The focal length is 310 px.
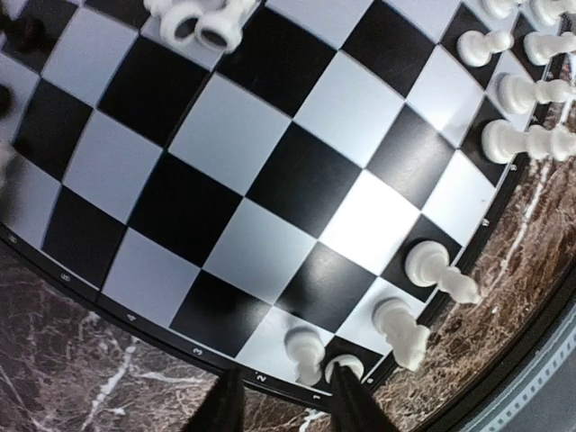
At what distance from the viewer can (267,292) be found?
0.117 m

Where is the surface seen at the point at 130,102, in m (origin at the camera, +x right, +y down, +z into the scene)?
(-0.052, -0.040, 0.095)

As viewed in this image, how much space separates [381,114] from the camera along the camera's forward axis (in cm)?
10.6

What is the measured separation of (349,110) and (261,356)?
0.106 metres

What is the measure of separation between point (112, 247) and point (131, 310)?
0.090 feet

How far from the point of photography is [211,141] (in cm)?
10.2

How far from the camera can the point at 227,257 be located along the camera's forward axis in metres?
0.112

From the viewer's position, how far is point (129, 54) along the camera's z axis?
0.090 metres

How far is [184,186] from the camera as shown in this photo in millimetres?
104

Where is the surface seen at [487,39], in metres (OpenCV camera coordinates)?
(0.082, -0.070, 0.088)

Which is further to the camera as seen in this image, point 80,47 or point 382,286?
point 382,286

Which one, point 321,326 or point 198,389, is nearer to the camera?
point 321,326

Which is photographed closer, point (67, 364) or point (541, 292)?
point (67, 364)

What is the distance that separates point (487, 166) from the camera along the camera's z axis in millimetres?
116

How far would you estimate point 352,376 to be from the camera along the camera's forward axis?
0.268ft

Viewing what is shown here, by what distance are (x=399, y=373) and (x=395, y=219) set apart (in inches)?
4.12

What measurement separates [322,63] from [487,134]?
7.7 centimetres

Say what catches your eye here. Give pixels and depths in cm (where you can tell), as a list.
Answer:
- board (226, 242): 11.1 cm
- white pawn (343, 366)
